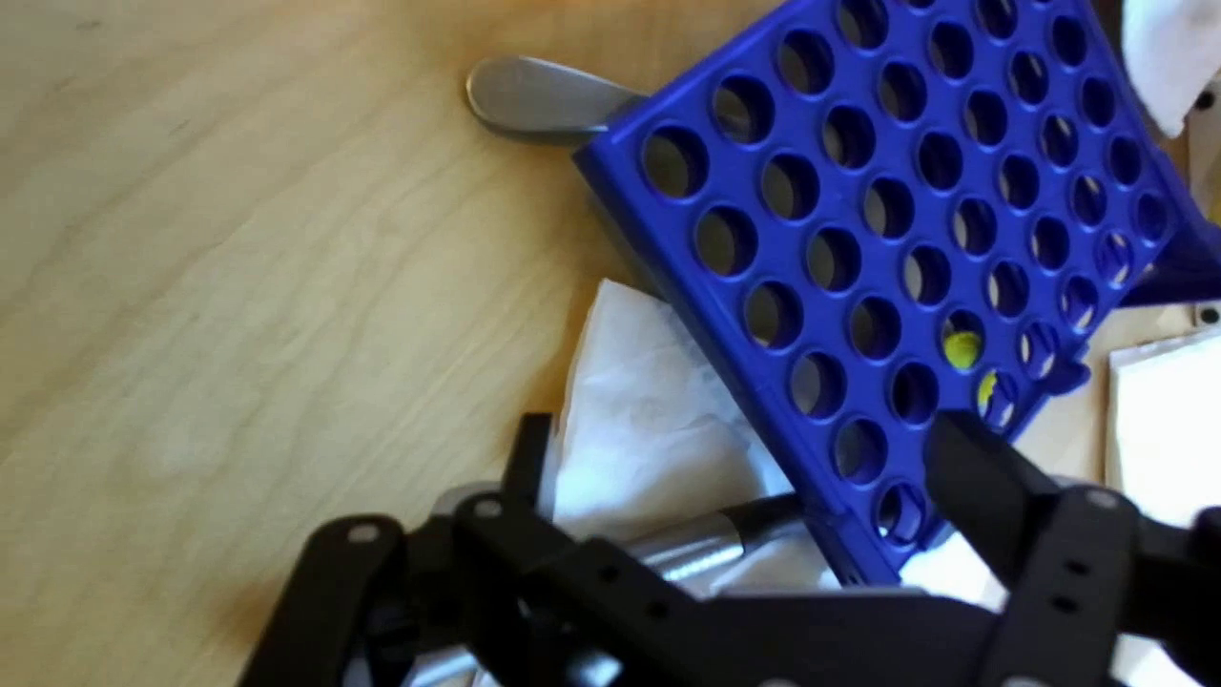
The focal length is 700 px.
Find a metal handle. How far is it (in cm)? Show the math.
Pixel: (544, 95)
Opposite edges: (546, 133), (560, 65)
Size in pixels = √((560 - 546)² + (133 - 65)²) = 69 px
True size ≈ 2.4 cm
Depth = focal length × true size / size in pixels = 700 × 2.4 / 69 = 24.3 cm
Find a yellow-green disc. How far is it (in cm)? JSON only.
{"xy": [962, 350], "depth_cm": 28.7}
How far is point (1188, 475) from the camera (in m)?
0.458
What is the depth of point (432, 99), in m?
0.229
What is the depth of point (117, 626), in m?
0.207
